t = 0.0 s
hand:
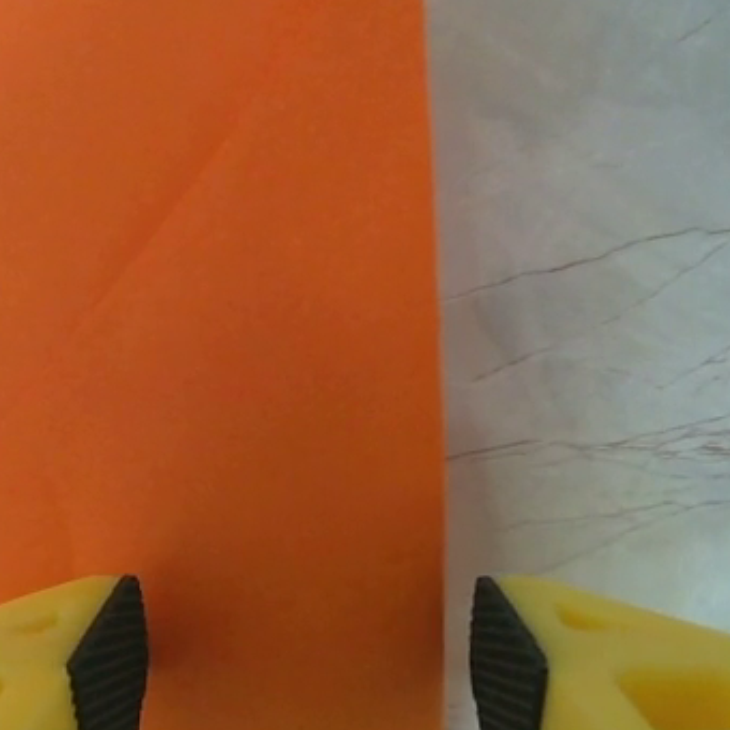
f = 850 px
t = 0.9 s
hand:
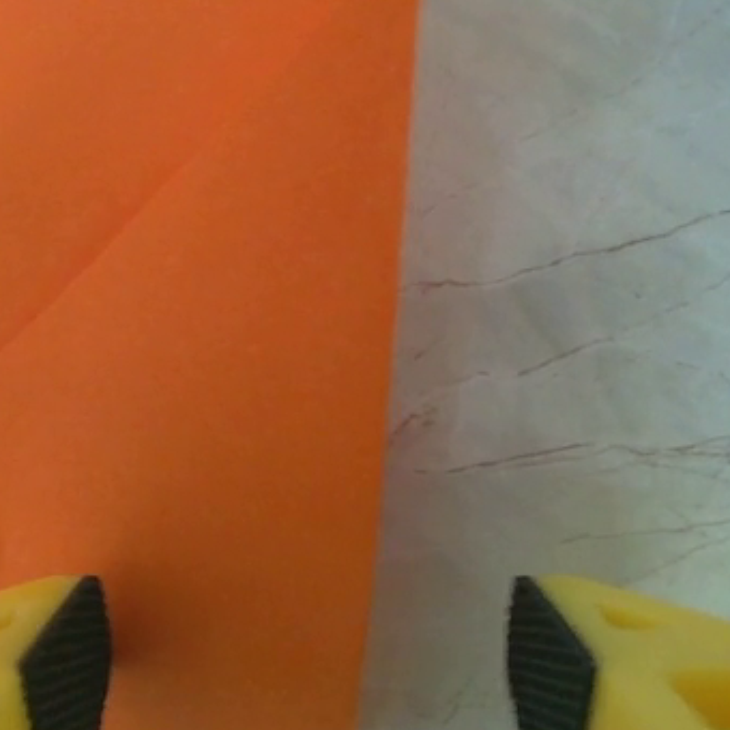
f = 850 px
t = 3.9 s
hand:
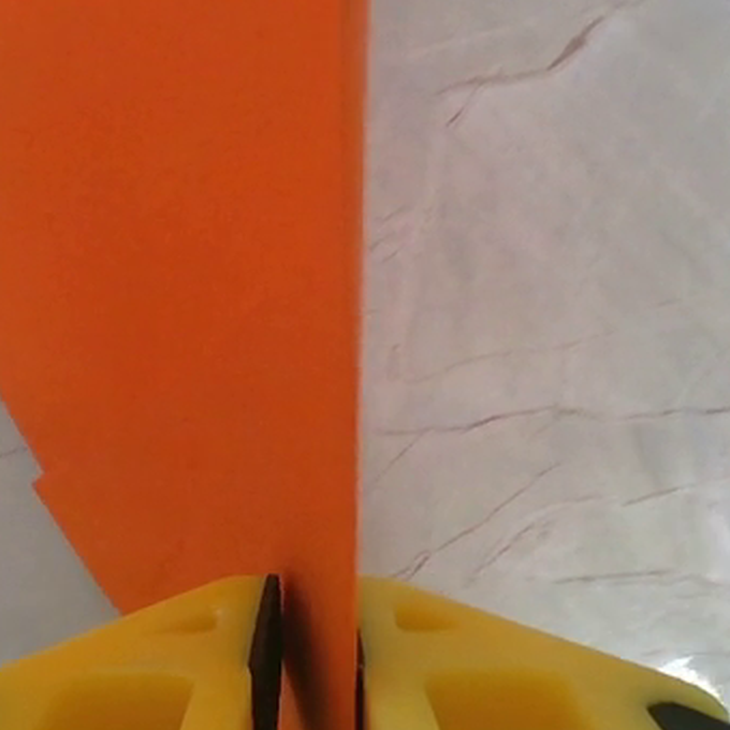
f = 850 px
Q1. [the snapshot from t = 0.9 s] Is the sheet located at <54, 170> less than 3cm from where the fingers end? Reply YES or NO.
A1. NO

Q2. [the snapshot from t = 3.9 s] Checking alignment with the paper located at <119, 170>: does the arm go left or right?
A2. Pretty sure it's left.

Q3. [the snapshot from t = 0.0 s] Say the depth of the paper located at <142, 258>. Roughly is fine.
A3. The depth is 13cm.

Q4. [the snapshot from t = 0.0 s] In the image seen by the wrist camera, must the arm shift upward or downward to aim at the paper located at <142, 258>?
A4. Up from the camera's view.

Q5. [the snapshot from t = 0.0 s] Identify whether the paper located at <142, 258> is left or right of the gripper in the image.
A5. I'd say left.

